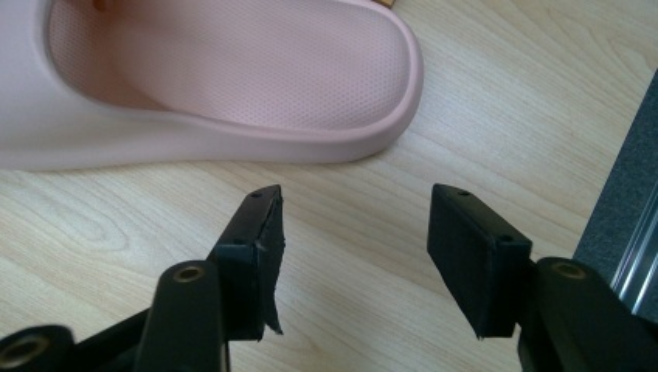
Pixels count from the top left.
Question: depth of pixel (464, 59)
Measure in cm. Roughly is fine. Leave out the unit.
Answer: 19

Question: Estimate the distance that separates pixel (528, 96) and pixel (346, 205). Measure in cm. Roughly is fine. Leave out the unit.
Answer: 12

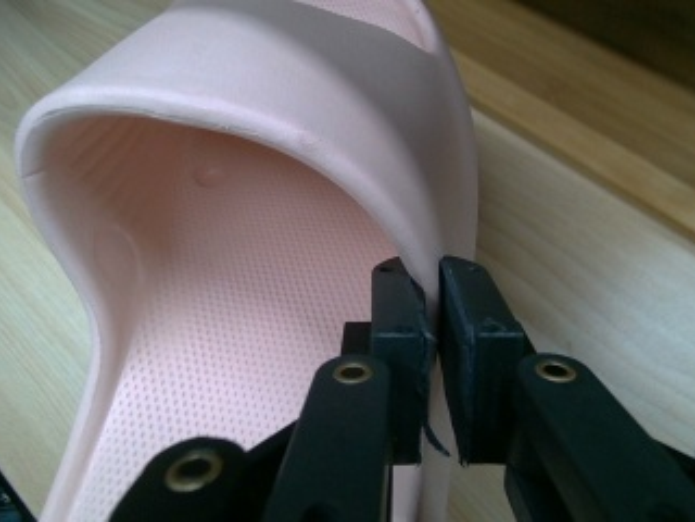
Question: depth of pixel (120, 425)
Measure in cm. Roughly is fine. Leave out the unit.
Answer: 15

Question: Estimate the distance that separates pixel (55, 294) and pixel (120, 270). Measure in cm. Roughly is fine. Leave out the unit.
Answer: 14

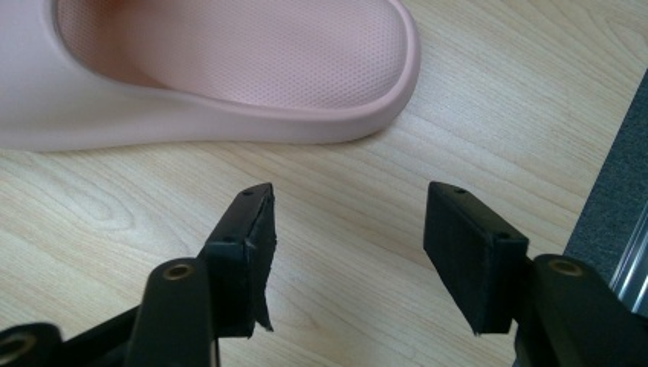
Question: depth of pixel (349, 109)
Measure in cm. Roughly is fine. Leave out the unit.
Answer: 16

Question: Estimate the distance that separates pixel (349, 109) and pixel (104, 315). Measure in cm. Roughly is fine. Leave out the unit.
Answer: 17

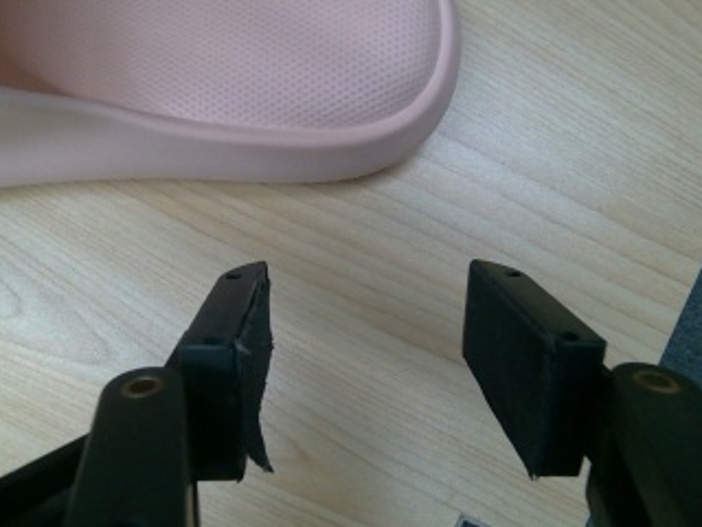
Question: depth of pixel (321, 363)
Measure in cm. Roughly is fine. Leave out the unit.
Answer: 17

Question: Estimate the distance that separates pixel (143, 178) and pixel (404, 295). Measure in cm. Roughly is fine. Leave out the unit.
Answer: 10

